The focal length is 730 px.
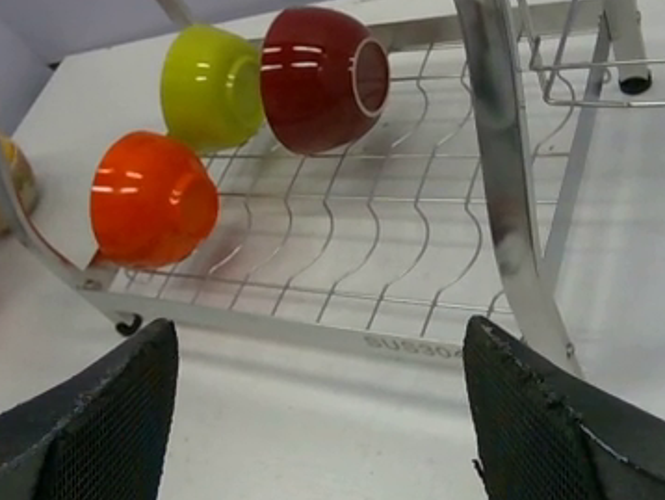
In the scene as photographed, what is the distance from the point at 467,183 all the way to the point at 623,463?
0.49m

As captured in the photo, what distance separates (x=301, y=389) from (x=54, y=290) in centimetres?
31.2

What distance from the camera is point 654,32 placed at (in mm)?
565

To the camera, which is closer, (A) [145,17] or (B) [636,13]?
(B) [636,13]

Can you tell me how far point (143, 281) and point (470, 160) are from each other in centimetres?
30.5

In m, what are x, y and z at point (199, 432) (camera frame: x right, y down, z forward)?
(-0.096, 0.131, 0.530)

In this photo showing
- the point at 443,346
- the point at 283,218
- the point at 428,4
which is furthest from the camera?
the point at 428,4

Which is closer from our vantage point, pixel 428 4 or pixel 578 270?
pixel 578 270

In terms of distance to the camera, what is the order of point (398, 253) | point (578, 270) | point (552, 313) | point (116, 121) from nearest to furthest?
point (552, 313), point (578, 270), point (398, 253), point (116, 121)

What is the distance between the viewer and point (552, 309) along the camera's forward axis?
0.36 metres

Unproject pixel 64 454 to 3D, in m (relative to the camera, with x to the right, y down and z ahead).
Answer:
(-0.030, 0.023, 0.083)

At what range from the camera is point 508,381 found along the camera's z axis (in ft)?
0.37

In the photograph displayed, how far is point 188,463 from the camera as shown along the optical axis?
20.40 inches

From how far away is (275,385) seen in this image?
1.724 feet

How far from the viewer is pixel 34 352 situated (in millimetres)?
660

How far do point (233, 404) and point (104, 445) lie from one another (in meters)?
0.45

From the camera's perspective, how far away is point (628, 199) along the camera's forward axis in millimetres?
490

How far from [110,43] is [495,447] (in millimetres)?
1007

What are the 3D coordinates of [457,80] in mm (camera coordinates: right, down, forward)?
(108, -146, 627)

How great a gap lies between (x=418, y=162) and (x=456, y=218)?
0.236 ft

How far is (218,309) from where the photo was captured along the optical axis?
0.51 meters

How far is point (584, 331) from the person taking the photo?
1.476 ft

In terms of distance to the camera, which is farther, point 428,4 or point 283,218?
point 428,4
